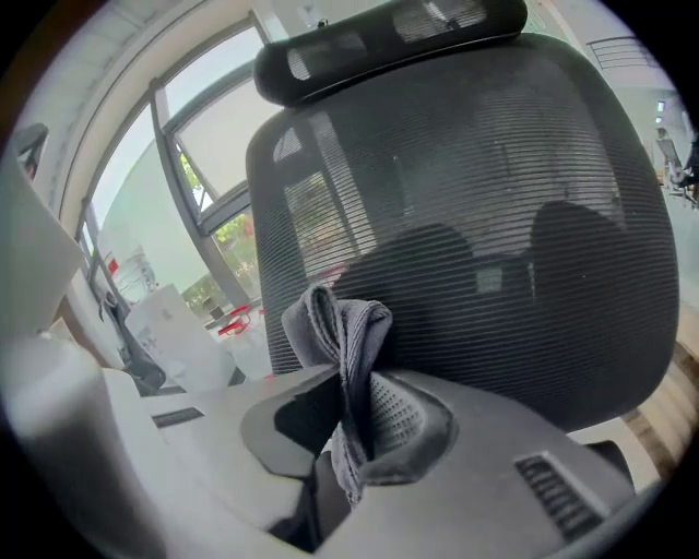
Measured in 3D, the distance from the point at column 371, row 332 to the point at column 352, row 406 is 5.0 centimetres.
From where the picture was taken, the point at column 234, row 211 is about 87.6 centimetres away.
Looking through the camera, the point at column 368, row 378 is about 9.5 centimetres away.
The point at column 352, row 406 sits 9.0 centimetres from the camera.
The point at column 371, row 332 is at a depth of 9.7 centimetres.
